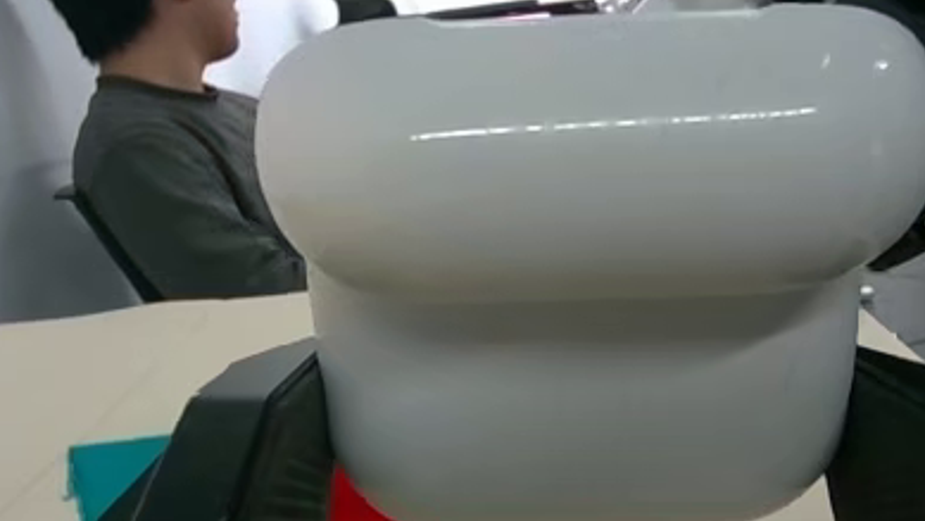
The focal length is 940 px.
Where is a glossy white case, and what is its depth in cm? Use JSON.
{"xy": [581, 234], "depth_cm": 7.3}
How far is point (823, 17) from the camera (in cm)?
7.7
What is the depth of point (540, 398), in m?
0.084
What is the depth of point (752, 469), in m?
0.085
